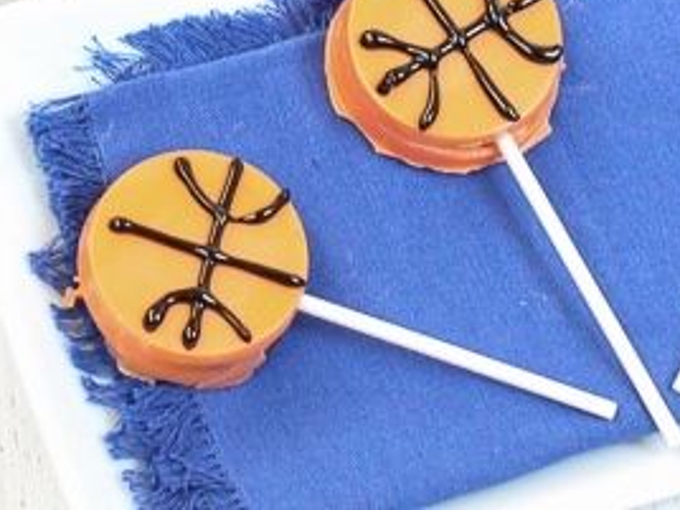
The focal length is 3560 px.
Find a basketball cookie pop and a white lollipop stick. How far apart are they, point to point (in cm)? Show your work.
Basketball cookie pop: at (224, 277), depth ≈ 76.7 cm
White lollipop stick: at (457, 356), depth ≈ 77.3 cm
Gap across the image ≈ 5.4 cm
Depth gap = 77.3 − 76.7 = 0.6 cm
Straight-line distance = √(gap across the image² + depth gap²) = √(5.4² + 0.6²) = 5.4 cm
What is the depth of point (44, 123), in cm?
80.6
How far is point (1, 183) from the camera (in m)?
0.806
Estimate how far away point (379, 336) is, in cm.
77.6
